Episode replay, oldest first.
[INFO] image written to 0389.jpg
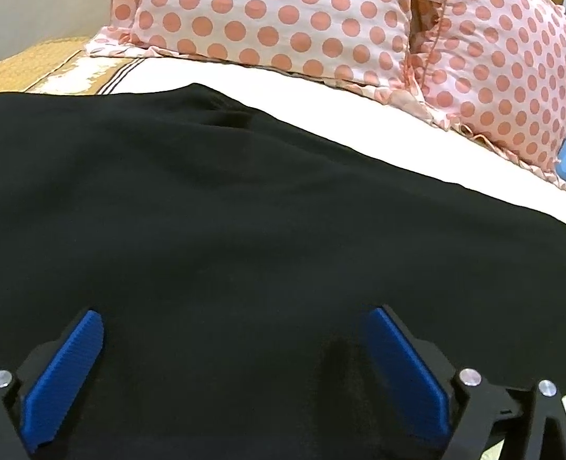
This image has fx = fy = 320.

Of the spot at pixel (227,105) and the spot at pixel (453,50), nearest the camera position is the spot at pixel (227,105).
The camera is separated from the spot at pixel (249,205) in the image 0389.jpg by 0.16 m.
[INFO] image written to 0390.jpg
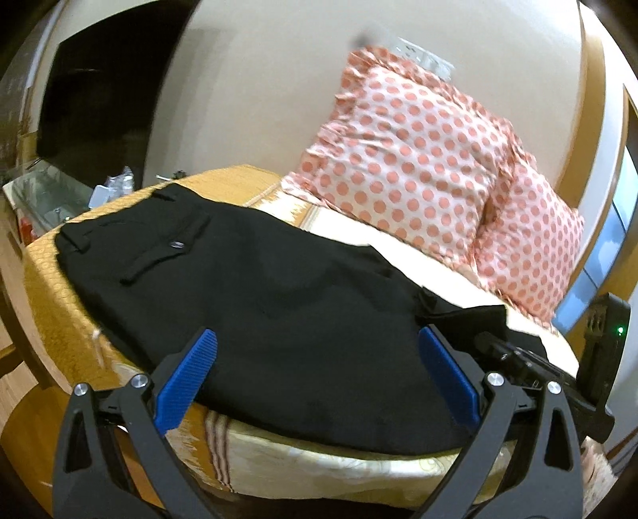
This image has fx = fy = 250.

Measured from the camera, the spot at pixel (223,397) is 0.11 m away.
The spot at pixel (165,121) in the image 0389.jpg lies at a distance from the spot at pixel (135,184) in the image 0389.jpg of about 0.05 m.
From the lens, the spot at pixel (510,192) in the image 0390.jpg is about 0.51 m away.
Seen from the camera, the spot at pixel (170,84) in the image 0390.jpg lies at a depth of 0.56 m.
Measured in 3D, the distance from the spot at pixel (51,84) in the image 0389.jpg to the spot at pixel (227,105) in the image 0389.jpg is 0.22 m.
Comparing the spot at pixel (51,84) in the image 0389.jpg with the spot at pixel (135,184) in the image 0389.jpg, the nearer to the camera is the spot at pixel (135,184) in the image 0389.jpg.
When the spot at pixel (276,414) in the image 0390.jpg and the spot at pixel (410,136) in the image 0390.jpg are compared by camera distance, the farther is the spot at pixel (410,136) in the image 0390.jpg.
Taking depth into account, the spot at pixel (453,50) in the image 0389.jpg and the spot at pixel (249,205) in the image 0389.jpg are 0.50 m apart.
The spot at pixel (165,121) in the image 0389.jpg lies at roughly 0.18 m from the camera.
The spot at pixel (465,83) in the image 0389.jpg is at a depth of 0.44 m.
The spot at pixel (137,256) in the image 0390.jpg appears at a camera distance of 0.16 m.
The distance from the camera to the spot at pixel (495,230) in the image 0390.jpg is 0.54 m.
